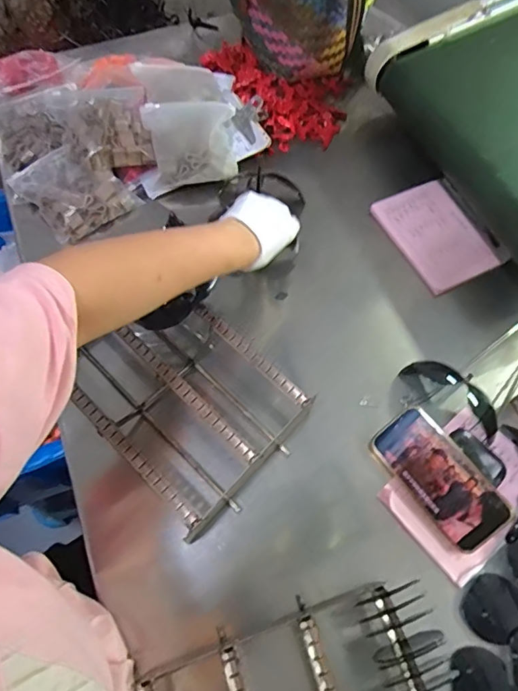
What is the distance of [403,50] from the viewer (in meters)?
0.768

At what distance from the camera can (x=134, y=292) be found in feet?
1.421

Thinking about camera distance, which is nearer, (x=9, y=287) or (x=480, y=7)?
(x=9, y=287)

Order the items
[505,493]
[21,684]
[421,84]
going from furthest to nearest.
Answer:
1. [421,84]
2. [505,493]
3. [21,684]

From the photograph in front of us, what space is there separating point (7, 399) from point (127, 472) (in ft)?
1.478

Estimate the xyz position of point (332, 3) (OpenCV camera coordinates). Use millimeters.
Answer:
(117, -543, 756)

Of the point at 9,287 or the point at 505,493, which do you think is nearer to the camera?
the point at 9,287

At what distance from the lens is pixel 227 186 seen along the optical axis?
2.540 feet

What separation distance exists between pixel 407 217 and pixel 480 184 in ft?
0.376

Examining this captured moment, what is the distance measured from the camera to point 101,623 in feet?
1.612

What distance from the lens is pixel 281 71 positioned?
0.870 metres

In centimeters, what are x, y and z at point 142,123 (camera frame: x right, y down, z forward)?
(-18.0, -34.5, 75.5)

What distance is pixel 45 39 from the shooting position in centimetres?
135.4

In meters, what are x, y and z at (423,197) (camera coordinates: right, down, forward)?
(0.266, -0.239, 0.779)

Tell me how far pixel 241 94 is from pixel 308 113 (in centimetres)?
12.5

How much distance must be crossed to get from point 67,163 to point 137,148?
108 millimetres

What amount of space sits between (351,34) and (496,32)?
22.6 cm

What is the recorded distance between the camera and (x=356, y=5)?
73.9 centimetres

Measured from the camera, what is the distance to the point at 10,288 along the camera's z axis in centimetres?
34.9

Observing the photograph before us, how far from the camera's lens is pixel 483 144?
26.48 inches

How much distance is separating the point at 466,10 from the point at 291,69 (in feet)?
0.970

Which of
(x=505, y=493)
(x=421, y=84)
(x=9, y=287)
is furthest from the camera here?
(x=421, y=84)

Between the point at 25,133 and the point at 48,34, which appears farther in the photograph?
the point at 48,34
